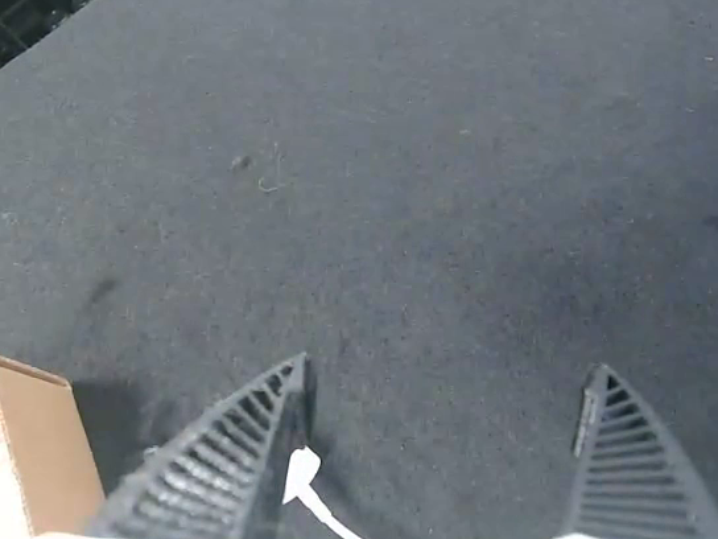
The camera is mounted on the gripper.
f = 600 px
- the spot at pixel (23, 465) to the spot at pixel (228, 526) depth separation (millimeters): 112
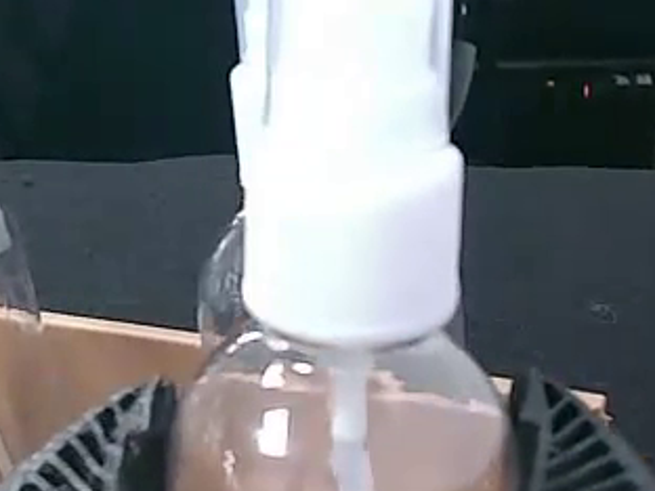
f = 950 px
- the spot at pixel (574, 114) to the spot at pixel (353, 309) depth separation (millimeters): 1464
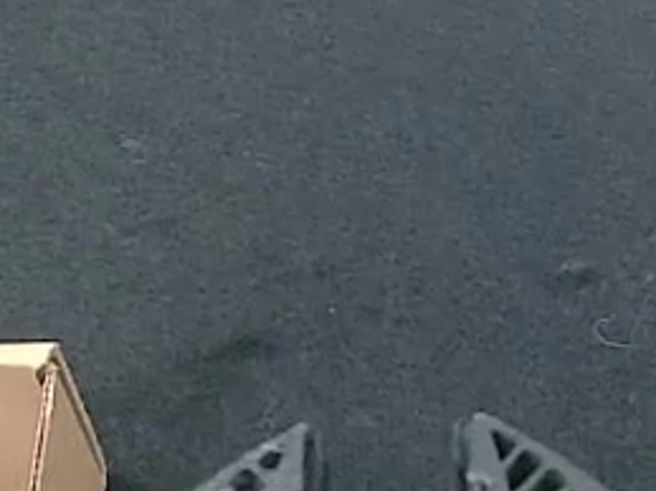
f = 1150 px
- the spot at pixel (378, 16) to the spot at pixel (252, 218) depth separation (millimeters): 46
